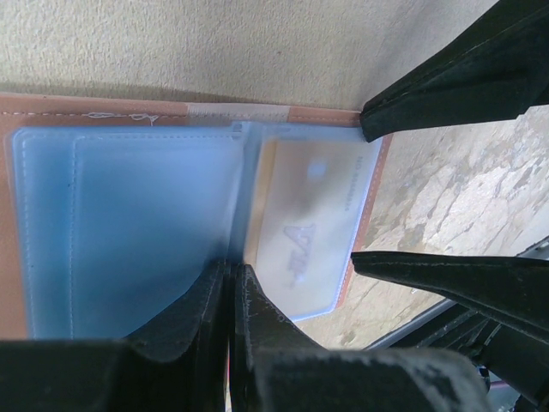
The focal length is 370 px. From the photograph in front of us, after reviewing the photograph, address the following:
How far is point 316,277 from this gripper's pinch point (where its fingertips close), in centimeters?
4.9

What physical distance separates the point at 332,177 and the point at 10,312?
0.406ft

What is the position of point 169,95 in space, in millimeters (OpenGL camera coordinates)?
(-32, 33, -111)

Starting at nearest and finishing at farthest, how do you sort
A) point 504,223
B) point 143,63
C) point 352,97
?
point 143,63 < point 352,97 < point 504,223

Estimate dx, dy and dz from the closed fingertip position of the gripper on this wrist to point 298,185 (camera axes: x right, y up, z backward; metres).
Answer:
(0.026, 0.033, -0.002)

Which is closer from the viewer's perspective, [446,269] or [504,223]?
[446,269]

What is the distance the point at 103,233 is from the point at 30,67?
4.8cm

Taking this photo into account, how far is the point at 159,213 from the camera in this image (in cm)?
11.7

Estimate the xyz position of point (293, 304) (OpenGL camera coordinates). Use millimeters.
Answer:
(9, -47, -177)

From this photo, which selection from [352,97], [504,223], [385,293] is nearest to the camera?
[352,97]

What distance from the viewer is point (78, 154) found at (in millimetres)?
96

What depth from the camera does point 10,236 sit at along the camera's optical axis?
9.6 centimetres

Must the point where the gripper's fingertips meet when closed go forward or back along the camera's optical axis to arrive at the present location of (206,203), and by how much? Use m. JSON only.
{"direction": "back", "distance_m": 0.021}

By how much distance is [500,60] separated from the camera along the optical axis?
0.357 feet

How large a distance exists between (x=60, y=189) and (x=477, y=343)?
39.2 cm

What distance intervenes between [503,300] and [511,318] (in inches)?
0.52

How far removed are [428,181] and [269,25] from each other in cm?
14.0

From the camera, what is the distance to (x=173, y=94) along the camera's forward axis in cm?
11.1

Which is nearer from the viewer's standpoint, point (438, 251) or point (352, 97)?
point (352, 97)

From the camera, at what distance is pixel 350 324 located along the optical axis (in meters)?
0.241

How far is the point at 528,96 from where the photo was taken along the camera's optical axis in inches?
4.81

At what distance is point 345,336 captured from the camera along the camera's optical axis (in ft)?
0.806

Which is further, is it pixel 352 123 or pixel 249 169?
pixel 352 123

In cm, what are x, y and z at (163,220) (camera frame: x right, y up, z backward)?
(-3.6, -0.5, -11.8)

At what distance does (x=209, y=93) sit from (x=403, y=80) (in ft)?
0.219

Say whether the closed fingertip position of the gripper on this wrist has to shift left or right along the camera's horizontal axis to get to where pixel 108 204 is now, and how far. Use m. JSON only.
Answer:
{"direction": "left", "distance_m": 0.031}

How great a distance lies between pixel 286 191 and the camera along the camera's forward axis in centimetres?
14.7
